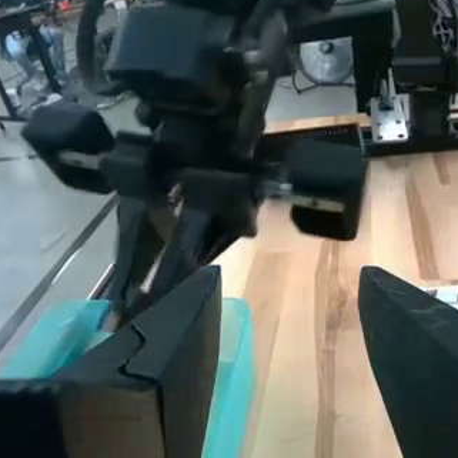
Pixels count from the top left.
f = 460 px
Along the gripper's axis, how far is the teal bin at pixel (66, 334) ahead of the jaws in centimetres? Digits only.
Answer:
24.4
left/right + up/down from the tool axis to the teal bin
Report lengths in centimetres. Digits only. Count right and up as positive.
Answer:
-17.2, -18.9
